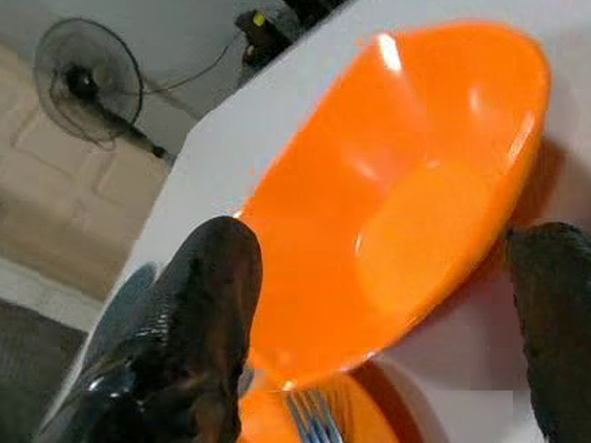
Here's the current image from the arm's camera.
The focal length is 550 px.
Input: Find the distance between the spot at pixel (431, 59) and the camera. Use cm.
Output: 28.4 centimeters.
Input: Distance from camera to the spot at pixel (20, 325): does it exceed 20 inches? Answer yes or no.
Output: Yes.
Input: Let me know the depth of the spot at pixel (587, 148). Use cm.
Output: 23.0 centimeters.
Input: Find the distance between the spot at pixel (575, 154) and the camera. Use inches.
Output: 9.2 inches.
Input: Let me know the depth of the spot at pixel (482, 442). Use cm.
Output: 20.0 centimeters.
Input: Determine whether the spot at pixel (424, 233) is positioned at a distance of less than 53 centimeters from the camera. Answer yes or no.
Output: Yes.
